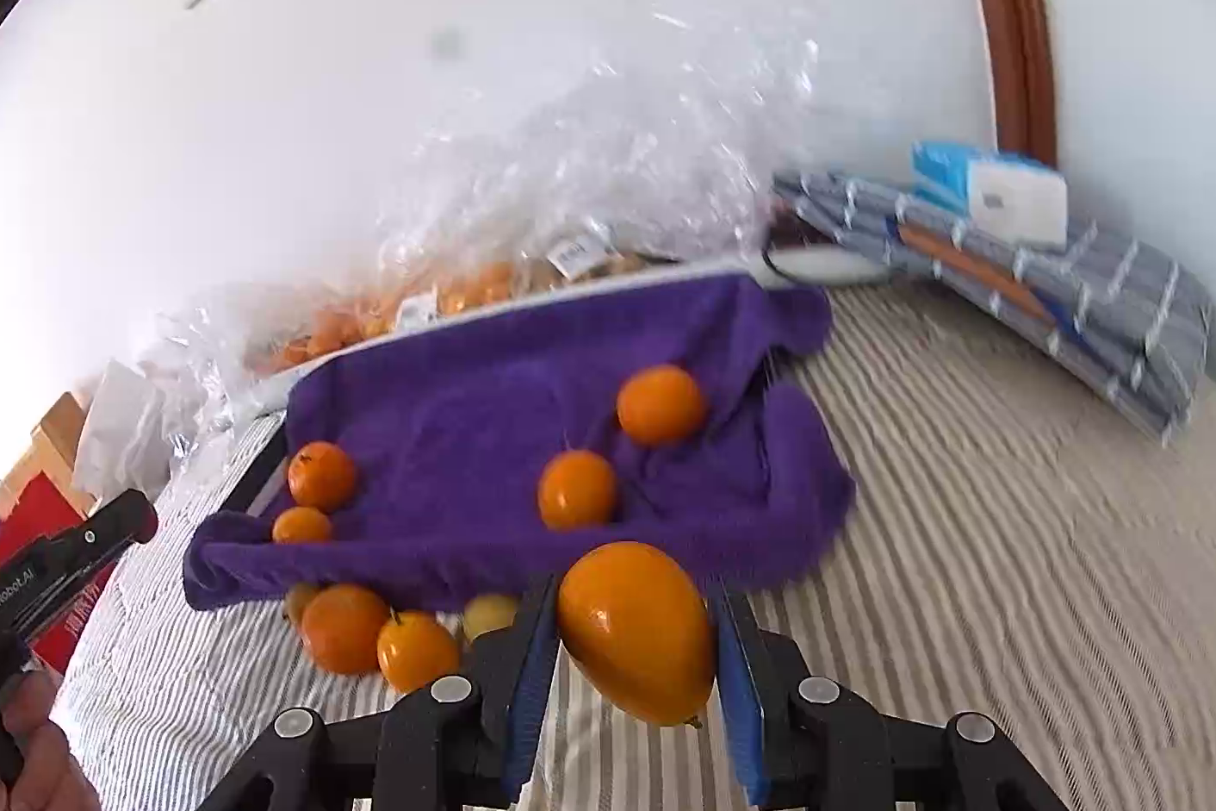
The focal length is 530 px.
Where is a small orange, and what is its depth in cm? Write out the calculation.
Position in the image: (579, 491)
Opposite edges: (538, 494), (616, 482)
Size in the image = sqrt((616 - 538)**2 + (494 - 482)**2) = 79 px
Actual size ~ 3.2 cm
Depth = focal length * actual size / size in the image = 530 * 3.2 / 79 = 21.5 cm
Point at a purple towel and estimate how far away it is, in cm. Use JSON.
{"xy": [449, 421], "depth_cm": 31.8}
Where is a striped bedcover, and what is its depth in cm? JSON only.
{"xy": [1066, 577], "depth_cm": 14.8}
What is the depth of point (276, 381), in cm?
41.2
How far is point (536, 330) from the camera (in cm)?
34.6
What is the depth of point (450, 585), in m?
0.195
